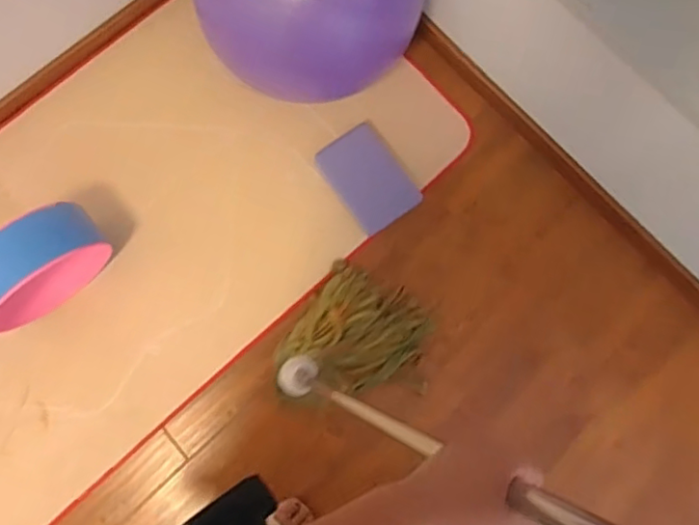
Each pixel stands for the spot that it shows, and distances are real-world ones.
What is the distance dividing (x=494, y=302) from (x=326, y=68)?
637 millimetres

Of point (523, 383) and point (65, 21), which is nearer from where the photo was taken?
point (523, 383)

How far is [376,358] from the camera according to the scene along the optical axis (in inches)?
51.57

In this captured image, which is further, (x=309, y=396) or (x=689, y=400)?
(x=689, y=400)

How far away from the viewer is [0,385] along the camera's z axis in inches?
46.89

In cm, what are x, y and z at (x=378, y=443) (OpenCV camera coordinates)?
(5.2, 36.3, 127.8)

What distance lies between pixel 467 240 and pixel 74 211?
0.837 m

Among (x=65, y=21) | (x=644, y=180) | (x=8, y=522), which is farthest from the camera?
(x=65, y=21)

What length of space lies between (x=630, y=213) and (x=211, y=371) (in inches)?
39.94

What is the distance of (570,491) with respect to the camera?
1.334 m

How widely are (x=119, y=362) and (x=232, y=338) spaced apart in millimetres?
249

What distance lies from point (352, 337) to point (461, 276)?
0.929 feet

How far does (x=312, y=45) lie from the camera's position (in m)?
1.182

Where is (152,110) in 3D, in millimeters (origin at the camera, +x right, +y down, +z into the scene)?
(-445, -342, 1257)

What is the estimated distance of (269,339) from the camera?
1301 mm

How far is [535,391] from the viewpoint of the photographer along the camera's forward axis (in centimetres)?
136.9

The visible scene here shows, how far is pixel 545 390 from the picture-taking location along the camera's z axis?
1370 mm

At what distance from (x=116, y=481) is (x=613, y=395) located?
3.541 feet

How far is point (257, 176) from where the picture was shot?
4.267 feet

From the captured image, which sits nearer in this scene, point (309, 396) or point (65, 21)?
point (309, 396)

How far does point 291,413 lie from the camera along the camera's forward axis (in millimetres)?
1318

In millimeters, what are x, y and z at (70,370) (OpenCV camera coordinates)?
(-595, 226, 1236)

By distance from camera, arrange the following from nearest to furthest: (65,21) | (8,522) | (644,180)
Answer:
(8,522), (644,180), (65,21)
